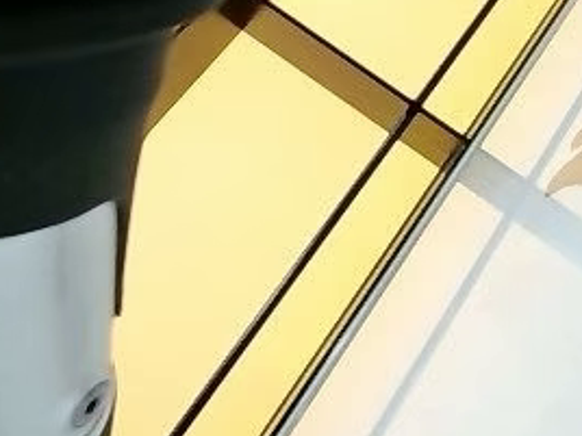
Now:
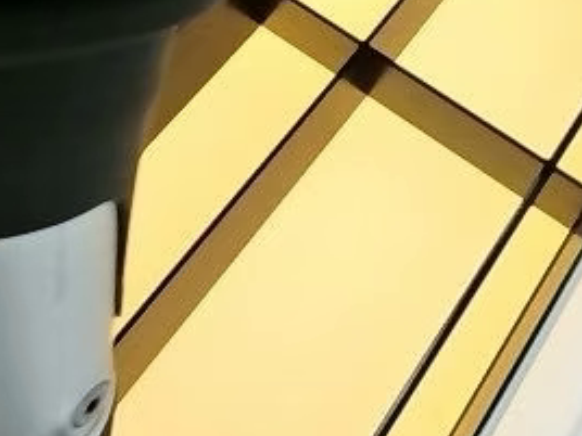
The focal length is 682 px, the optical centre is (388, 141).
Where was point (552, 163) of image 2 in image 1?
[418, 104]
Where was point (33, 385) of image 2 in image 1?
on the gripper
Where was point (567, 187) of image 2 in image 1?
[431, 126]
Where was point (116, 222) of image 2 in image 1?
on the gripper
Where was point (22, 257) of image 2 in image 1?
on the gripper
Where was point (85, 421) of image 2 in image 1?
on the gripper
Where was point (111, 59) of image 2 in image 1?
on the gripper
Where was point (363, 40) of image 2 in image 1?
out of view
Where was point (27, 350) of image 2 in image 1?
on the gripper
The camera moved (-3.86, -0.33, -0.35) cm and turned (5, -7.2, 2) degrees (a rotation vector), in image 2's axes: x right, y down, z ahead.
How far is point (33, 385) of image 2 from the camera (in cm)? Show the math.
Same point in image 1: it moves with the camera, so can't triangulate
Depth by eye ≈ 6.6 cm
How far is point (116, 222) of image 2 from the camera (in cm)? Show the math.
Same point in image 1: it moves with the camera, so can't triangulate
Depth by eye ≈ 6.6 cm
